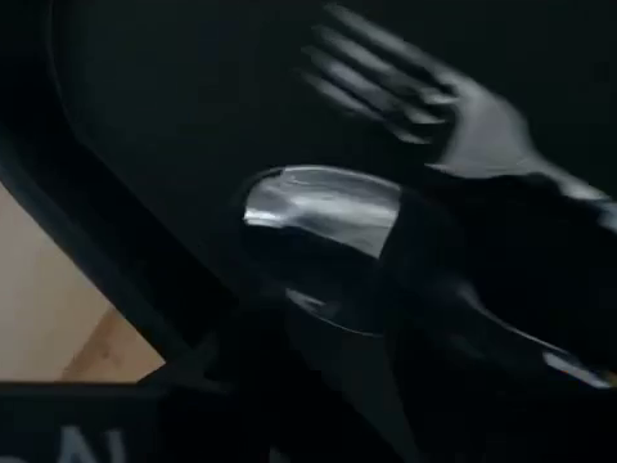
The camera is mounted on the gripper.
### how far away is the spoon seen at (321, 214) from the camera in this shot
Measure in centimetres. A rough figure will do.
11 cm.

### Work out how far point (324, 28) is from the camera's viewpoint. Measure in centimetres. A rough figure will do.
11 cm.

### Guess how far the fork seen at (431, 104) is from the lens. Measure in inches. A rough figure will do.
4 in.

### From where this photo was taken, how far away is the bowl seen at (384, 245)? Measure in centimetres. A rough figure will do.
11 cm.

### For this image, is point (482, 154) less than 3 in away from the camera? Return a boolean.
False

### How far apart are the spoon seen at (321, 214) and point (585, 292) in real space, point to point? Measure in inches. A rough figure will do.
3 in.

